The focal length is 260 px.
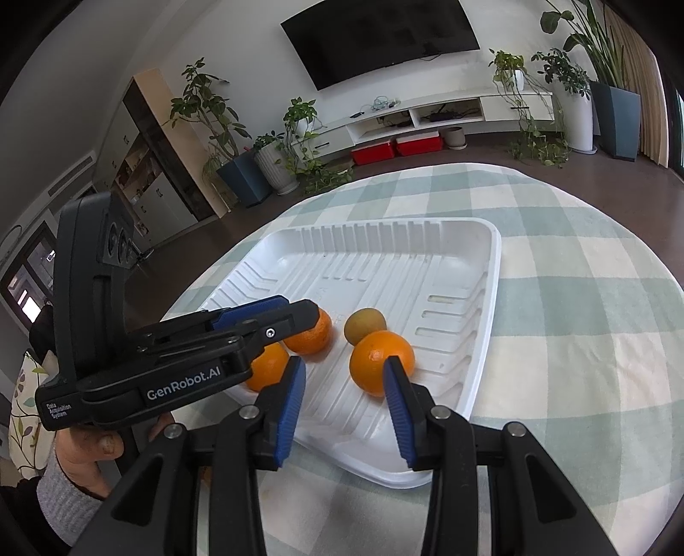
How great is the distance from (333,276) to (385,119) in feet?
6.820

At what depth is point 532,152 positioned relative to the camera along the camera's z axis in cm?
113.9

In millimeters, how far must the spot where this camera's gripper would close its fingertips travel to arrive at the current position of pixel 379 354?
21

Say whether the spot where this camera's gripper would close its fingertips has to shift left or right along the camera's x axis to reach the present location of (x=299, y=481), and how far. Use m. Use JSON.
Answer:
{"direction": "left", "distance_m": 0.027}

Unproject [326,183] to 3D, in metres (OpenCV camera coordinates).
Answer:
(-0.126, -0.892, 1.934)

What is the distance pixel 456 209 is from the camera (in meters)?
0.260

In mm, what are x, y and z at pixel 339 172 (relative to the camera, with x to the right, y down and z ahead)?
(-26, -1013, 1973)

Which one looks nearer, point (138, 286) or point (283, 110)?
point (283, 110)

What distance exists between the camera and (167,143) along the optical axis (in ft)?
6.991

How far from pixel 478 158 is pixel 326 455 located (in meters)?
1.831

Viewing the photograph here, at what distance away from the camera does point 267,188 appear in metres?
2.400

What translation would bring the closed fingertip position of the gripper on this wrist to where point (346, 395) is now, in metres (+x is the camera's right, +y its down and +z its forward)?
(0.002, 0.028, 0.033)

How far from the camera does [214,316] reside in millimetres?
172

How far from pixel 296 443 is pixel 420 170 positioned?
393mm

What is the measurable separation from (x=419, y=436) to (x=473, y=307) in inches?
4.03

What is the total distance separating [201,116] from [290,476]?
2997 mm

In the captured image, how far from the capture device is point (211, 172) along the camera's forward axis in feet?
7.925

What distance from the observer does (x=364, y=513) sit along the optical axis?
104 millimetres

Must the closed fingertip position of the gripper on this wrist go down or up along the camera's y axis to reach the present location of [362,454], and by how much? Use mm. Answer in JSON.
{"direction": "down", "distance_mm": 40}

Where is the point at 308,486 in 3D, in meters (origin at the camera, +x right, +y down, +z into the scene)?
(-0.021, 0.114, 0.126)

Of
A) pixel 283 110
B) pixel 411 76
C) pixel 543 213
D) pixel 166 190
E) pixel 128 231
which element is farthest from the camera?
pixel 166 190

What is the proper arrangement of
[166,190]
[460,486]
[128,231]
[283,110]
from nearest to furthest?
[460,486]
[128,231]
[283,110]
[166,190]

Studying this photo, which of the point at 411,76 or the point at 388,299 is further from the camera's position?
the point at 411,76

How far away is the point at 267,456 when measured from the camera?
0.064 metres

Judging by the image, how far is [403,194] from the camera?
32.9cm

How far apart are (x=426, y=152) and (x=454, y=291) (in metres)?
1.952

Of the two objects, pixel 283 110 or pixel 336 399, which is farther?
pixel 283 110
